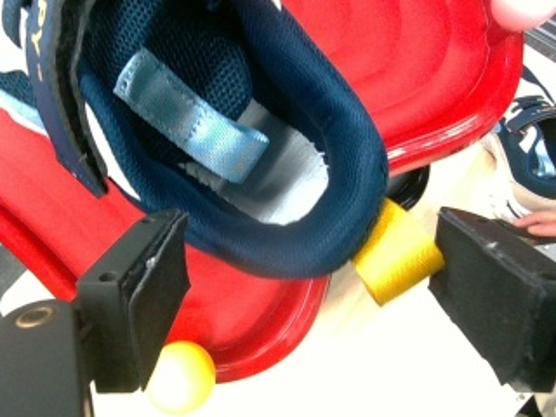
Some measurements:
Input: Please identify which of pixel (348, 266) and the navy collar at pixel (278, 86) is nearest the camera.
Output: navy collar at pixel (278, 86)
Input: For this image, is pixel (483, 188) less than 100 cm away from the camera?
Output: yes
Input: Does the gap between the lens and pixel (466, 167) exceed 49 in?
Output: no
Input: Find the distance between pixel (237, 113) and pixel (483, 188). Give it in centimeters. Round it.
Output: 46
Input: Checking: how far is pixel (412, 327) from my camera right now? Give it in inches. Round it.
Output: 19
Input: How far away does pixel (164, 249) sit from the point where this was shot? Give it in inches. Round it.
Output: 3
